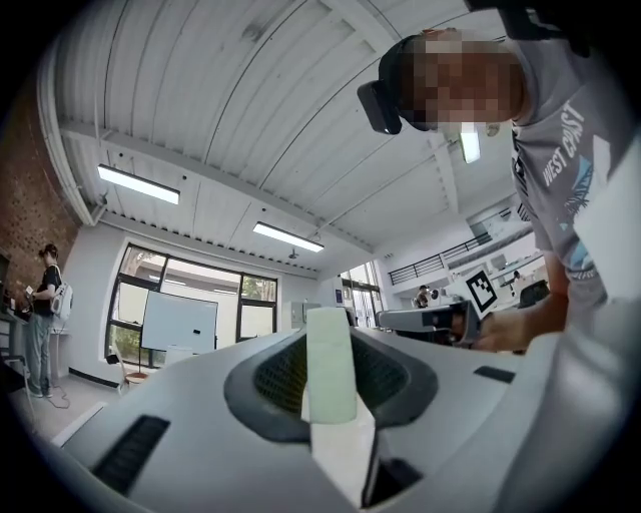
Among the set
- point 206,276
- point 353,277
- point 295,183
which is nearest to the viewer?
point 295,183

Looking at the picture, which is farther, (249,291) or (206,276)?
(249,291)

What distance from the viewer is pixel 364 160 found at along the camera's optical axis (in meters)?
1.570

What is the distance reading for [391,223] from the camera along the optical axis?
2751mm

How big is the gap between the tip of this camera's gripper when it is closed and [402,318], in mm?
132

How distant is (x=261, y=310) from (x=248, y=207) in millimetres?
2477

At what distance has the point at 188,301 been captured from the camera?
1.950 m

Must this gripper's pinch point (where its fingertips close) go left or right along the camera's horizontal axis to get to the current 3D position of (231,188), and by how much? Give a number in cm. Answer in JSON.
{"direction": "left", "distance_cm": 104.7}

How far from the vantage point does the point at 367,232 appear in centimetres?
296.5

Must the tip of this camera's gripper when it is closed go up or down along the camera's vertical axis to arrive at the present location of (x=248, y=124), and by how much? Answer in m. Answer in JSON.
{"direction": "up", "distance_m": 1.289}

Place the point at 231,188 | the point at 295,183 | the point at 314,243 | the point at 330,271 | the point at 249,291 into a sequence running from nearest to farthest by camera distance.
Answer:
1. the point at 231,188
2. the point at 295,183
3. the point at 314,243
4. the point at 249,291
5. the point at 330,271

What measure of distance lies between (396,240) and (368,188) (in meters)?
1.600

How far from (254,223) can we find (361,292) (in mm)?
5141

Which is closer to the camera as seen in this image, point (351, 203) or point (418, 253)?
point (351, 203)

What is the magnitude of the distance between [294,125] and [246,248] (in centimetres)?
263.1

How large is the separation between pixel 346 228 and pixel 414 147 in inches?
67.90

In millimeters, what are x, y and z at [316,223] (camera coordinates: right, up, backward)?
(-100, 498, -2348)

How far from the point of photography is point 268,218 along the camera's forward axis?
91.99 inches

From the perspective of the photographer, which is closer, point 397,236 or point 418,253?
point 397,236

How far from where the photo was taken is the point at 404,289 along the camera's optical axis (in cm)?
703.5

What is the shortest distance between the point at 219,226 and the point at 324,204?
1856mm

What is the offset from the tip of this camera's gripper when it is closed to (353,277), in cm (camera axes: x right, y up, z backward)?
(122.1, -84.3, -603.4)

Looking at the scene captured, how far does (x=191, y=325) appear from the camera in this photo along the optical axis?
1.848 meters

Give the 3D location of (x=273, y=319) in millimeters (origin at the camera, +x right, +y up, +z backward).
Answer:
(-1238, -1599, -3522)

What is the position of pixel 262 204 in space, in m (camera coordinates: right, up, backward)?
(-0.768, 0.644, -1.792)

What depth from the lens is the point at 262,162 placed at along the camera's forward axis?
4.841 ft

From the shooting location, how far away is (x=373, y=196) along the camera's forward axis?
6.914 feet
